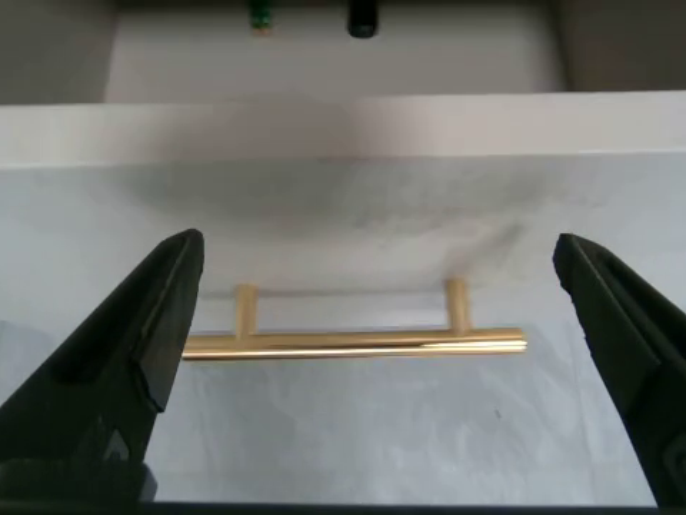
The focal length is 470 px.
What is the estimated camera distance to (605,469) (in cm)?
59.7

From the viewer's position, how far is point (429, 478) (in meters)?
0.594

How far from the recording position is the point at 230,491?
0.595 m

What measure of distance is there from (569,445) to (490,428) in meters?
0.105

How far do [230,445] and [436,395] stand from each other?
0.924ft

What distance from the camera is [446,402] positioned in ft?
2.048

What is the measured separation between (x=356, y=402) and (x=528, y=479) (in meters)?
0.240

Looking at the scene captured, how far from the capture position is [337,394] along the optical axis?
0.631 m

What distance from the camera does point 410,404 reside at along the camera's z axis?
2.048ft

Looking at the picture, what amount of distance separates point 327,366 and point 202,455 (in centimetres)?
20.0

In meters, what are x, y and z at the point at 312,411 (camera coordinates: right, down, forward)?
(-0.041, 0.207, 0.625)

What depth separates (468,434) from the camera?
61.1 cm

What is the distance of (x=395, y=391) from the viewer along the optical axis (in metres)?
0.630

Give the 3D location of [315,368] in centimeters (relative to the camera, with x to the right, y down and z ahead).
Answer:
(-3.8, 15.3, 64.2)
